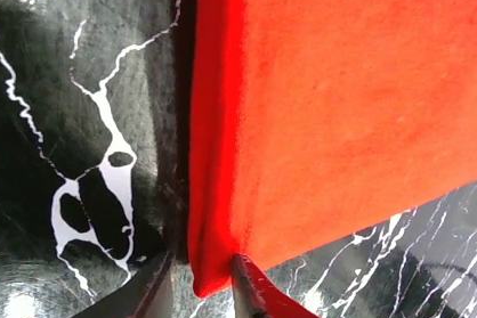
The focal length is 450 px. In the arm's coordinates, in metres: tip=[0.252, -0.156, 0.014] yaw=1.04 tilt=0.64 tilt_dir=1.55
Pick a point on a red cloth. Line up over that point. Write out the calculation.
Red cloth: pixel (377, 68)
Spot straight below the gripper: (199, 266)
Error right in the picture ≈ 0.063 m
Error up in the picture ≈ 0.059 m
Picture right, in the arm's axes = (cos(yaw), sin(yaw)) = (cos(1.04), sin(1.04)) = (0.506, 0.862)
Picture up, in the arm's axes = (-sin(yaw), cos(yaw)) = (-0.862, 0.506)
Move = error right * picture right + error up * picture up = 0.063 * (0.506, 0.862) + 0.059 * (-0.862, 0.506) = (-0.019, 0.084) m
New position = tip + move = (0.252, -0.156) + (-0.019, 0.084) = (0.233, -0.072) m
Length of the move = sqrt((-0.019)^2 + 0.084^2) = 0.086 m
Lined up to begin with (within 0.02 m)? 0.086 >= 0.02, so no
